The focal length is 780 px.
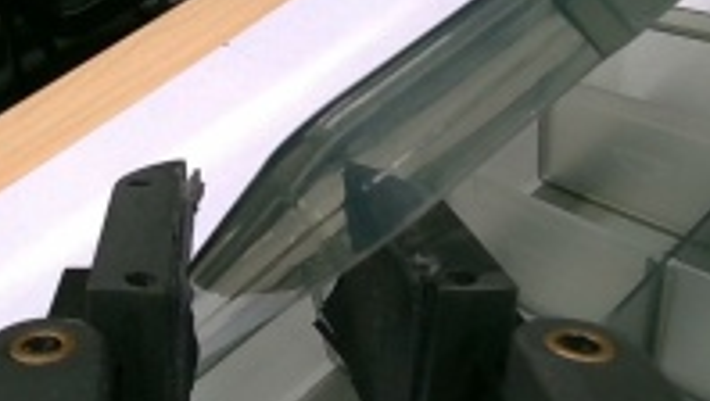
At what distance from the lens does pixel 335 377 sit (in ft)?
0.72

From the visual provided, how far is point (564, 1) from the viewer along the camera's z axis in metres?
0.10

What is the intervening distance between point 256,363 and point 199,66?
0.18 metres

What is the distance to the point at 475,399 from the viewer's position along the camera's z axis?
3.31 inches

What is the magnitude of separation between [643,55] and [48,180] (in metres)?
0.23

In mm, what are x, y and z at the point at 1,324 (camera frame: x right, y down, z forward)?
(-123, 43, 253)

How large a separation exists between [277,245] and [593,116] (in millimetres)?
184

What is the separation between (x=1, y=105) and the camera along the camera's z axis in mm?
1612

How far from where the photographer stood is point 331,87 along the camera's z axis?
1.093 ft

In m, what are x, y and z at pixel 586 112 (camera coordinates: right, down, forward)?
(0.065, -0.025, 0.242)

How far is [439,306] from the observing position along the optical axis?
7.9cm

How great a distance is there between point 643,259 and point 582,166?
7.0cm

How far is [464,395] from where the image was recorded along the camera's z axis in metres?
0.08

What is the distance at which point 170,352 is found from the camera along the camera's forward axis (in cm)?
7.8

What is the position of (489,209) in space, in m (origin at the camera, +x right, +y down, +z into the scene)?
(0.034, 0.003, 0.216)

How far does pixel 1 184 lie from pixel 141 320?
31.4 centimetres

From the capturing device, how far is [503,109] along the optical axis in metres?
0.09
